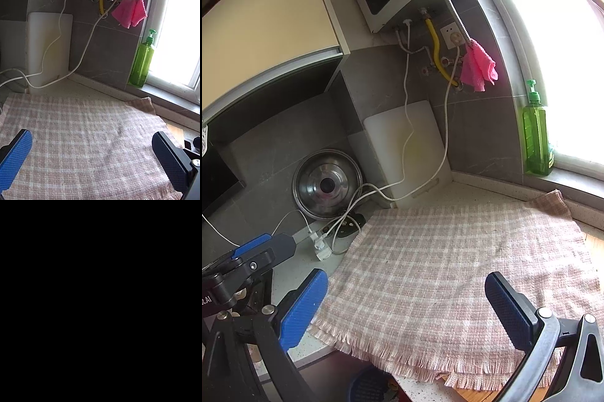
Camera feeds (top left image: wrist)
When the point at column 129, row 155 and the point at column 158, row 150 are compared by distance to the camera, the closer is the point at column 158, row 150.
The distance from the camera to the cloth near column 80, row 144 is 0.438m.
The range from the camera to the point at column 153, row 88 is 0.736m.
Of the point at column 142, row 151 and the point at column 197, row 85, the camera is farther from the point at column 197, row 85.
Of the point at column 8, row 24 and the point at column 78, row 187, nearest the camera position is the point at column 78, row 187.
